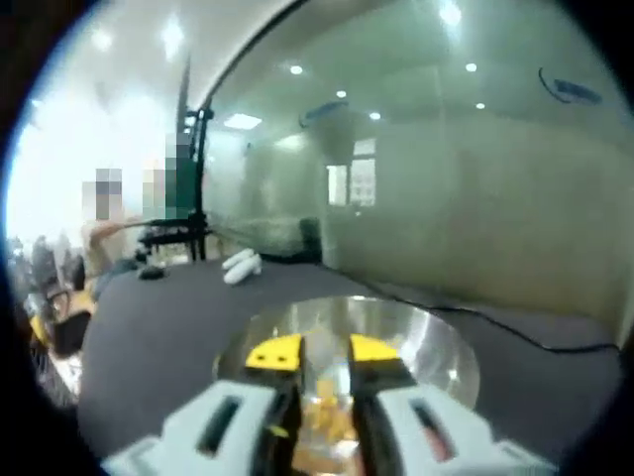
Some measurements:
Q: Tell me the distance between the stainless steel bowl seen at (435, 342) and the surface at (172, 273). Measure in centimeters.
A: 67.9 centimeters
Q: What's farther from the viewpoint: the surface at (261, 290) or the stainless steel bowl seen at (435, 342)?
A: the surface at (261, 290)
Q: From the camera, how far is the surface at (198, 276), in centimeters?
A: 52.2 centimeters
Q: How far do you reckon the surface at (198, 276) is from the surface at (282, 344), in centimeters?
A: 55.6 centimeters
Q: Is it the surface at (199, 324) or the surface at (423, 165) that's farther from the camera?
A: the surface at (423, 165)
